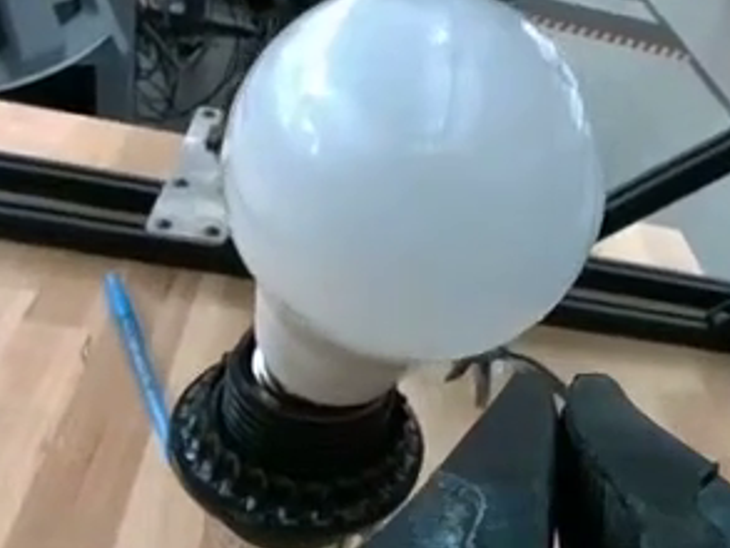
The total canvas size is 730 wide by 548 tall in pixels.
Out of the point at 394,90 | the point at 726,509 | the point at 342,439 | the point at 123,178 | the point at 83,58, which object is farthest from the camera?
the point at 83,58

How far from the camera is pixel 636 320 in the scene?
0.572m

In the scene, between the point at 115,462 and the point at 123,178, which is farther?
the point at 123,178

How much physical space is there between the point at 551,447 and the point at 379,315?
3.9 centimetres

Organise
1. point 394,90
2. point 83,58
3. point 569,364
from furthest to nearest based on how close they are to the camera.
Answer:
point 83,58 → point 569,364 → point 394,90

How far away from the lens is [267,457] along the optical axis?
166mm

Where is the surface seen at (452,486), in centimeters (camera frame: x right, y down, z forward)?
(0.8, 1.9, 7.1)

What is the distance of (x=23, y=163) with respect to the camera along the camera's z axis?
0.588m

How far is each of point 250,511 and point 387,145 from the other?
3.45 inches

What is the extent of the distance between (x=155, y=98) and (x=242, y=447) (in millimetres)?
2451

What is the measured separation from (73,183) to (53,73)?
1.111 meters

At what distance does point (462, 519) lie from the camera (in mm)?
65

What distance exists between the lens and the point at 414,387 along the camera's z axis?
49.6 centimetres

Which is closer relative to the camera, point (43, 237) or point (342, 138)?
point (342, 138)

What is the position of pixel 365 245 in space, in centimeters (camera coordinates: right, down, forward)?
(0.0, -0.4, 11.0)

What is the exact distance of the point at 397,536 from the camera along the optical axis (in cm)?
6.4

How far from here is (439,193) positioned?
106 mm

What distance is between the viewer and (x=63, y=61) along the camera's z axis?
4.997 feet

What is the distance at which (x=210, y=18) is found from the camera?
2.899m

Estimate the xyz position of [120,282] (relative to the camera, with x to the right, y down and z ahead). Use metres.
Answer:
(-0.148, 0.005, 0.527)

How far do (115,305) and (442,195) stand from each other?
0.434 meters

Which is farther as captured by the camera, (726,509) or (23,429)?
(23,429)

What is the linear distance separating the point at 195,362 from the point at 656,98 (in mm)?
3235
